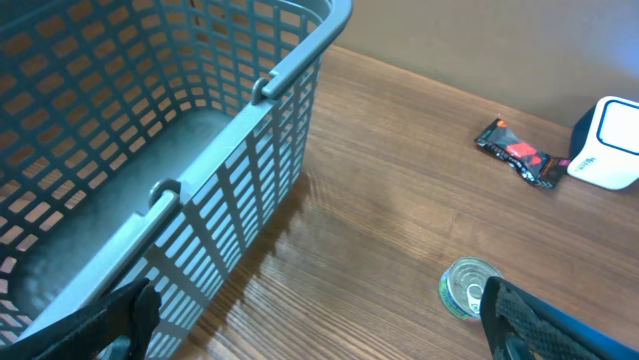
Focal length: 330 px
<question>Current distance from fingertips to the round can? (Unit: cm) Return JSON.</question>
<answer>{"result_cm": 37.1}</answer>
